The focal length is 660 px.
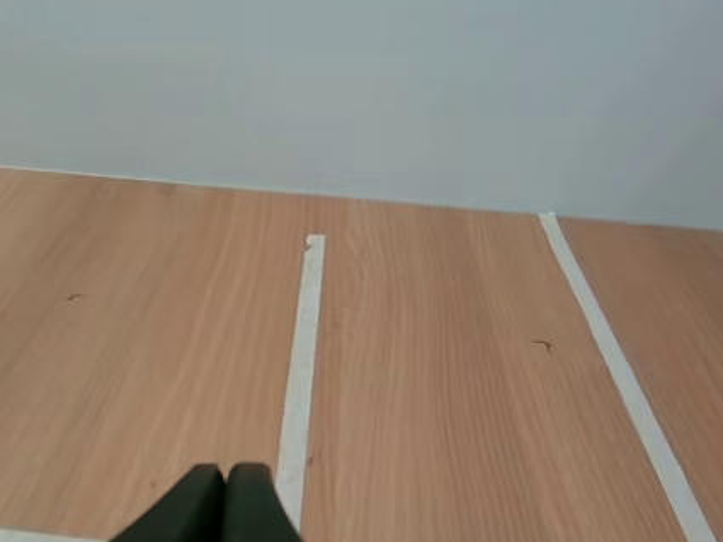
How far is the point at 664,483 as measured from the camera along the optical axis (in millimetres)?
288

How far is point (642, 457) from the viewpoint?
0.299 metres

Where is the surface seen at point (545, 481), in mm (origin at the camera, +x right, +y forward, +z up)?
(78, 281, -90)

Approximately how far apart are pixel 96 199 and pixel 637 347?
352 millimetres

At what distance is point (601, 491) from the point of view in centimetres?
28.0

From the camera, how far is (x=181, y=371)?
310 mm

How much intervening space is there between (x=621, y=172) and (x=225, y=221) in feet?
0.898

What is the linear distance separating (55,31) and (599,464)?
15.94 inches

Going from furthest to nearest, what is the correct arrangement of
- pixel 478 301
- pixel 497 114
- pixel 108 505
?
1. pixel 497 114
2. pixel 478 301
3. pixel 108 505

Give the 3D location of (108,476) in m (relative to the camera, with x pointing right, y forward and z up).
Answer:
(-0.102, 0.254, -0.083)

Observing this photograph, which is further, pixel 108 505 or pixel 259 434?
pixel 259 434

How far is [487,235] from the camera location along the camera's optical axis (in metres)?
0.457

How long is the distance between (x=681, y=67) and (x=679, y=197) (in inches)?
3.68

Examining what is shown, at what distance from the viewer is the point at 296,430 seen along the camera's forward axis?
0.288 meters

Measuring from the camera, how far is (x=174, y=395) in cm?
29.7

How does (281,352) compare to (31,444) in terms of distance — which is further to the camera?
(281,352)

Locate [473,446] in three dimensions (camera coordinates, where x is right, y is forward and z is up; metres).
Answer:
(0.050, 0.294, -0.078)

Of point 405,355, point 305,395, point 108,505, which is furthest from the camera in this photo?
point 405,355

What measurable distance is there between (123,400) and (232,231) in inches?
6.33

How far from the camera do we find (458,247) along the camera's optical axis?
17.33 inches

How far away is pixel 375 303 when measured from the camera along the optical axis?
0.378m

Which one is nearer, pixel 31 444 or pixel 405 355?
pixel 31 444

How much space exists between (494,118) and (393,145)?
68 mm
